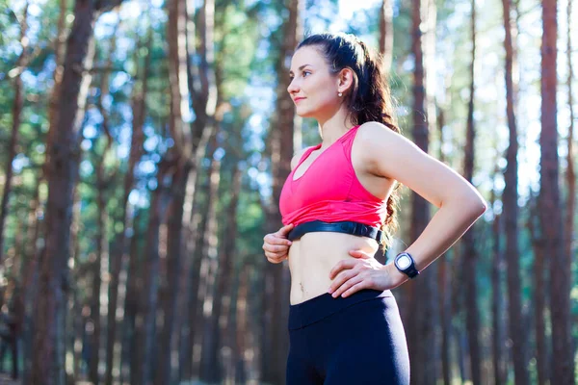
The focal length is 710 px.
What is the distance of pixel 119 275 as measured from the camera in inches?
827

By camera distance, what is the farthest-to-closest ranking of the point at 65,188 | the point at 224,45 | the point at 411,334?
the point at 224,45
the point at 411,334
the point at 65,188

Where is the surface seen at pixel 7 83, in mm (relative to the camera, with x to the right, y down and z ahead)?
(-7310, -2836, 18328)

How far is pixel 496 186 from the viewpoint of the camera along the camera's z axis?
26.0 meters

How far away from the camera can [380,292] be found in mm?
2500

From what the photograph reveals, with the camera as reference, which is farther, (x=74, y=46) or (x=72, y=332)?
(x=72, y=332)

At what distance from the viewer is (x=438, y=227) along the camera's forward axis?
98.3 inches

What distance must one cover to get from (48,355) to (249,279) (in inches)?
1285

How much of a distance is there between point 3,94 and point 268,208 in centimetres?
1057

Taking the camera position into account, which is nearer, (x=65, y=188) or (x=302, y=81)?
(x=302, y=81)

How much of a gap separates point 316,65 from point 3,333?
63.1 feet

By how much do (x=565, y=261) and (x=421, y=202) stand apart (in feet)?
9.16

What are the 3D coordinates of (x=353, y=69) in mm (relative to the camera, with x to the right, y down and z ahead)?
(256, -490, 2820)

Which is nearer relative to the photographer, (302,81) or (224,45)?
(302,81)

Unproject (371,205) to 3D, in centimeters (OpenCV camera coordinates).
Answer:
(31, 5, 265)

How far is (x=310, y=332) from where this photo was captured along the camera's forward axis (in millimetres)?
2576

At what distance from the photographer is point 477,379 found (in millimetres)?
17281

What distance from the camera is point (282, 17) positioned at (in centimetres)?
2334

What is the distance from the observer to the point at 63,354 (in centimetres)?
919

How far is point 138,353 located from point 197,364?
32.2 feet

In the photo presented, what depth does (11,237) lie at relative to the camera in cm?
4253

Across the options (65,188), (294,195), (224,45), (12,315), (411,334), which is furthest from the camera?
(224,45)

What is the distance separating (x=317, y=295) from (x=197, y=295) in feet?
66.1
